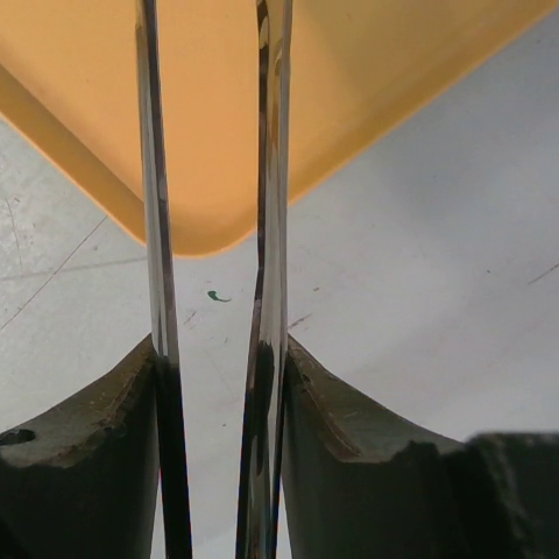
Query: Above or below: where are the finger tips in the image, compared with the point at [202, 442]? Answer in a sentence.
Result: The finger tips appear above the point at [202, 442] in the image.
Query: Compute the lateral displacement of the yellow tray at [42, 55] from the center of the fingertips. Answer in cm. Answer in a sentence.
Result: Seen from the wrist camera, the yellow tray is offset from the fingertips by 6.4 centimeters left.
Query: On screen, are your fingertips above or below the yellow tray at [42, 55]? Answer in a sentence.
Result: In the photo, the fingertips are below the yellow tray at [42, 55].
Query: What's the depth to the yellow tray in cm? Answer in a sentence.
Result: The image puts the yellow tray at a depth of 18.2 centimeters.
